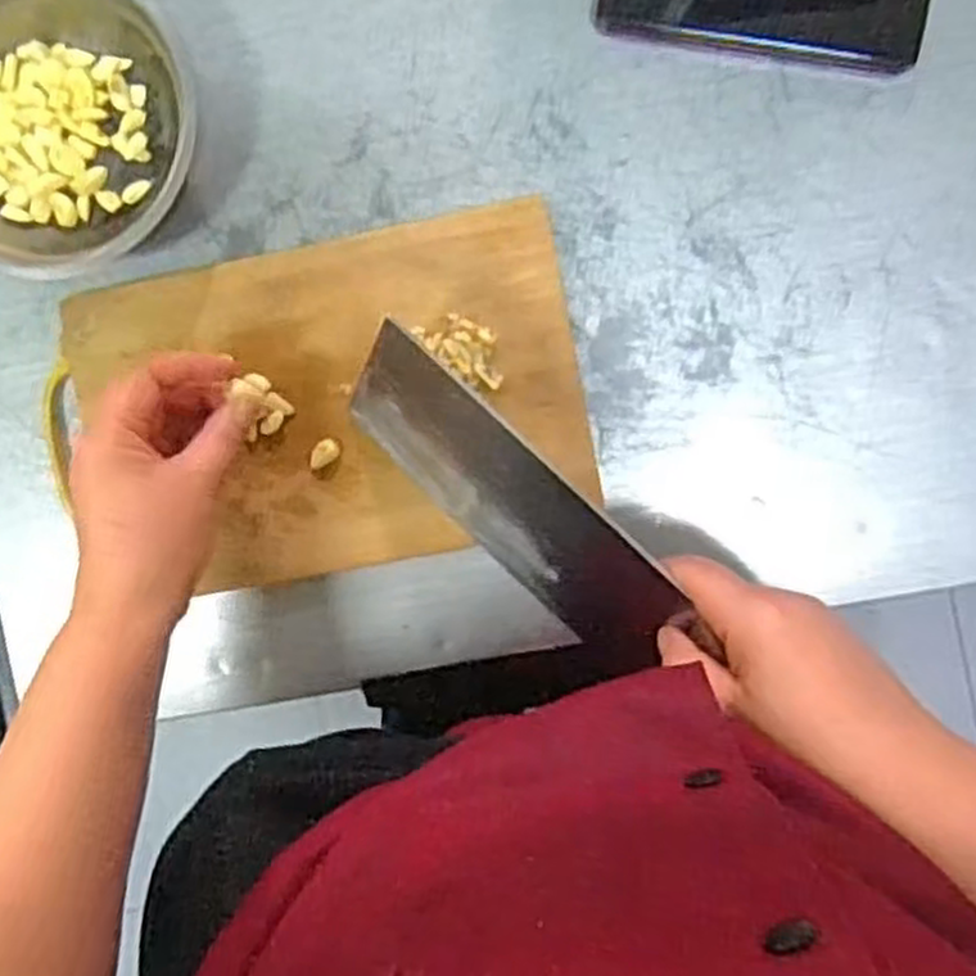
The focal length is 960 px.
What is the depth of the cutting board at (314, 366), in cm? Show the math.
Edge pixels: (50, 464), (575, 352)
Physical span ≈ 30.1 cm
Span in the image = √((575 - 50)² + (464 - 352)²) = 537 px
Distance = focal length · physical span / span in the image = 960 · 30.1 / 537 = 53.8 cm
